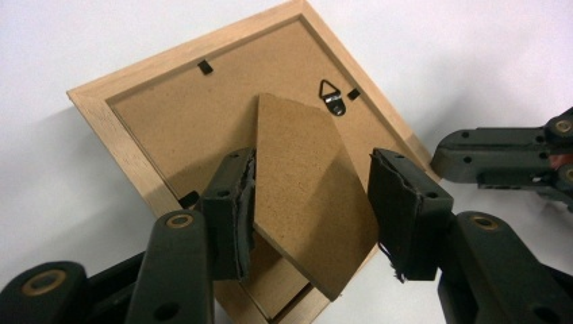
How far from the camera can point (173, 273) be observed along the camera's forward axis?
0.165ft

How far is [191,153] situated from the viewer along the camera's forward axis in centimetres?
11.5

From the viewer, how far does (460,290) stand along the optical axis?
0.063 metres

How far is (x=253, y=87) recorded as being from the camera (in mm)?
133

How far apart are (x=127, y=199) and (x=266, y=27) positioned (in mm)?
102

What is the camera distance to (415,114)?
19.8cm

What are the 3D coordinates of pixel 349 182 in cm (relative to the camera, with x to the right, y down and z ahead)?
(2.0, 0.7, 9.5)

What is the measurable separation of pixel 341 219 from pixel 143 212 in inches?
3.55

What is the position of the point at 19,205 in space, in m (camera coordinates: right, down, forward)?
(-0.105, 0.017, 0.115)

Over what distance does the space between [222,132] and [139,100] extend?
0.112ft

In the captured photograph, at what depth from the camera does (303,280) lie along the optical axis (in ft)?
0.348

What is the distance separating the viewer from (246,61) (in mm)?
136

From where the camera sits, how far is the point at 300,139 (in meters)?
0.104

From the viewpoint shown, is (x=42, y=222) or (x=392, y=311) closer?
(x=42, y=222)

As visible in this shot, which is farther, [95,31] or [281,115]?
[95,31]

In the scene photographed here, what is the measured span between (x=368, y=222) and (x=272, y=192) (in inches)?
1.17

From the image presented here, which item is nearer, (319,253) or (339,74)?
(319,253)

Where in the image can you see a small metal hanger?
(331,95)
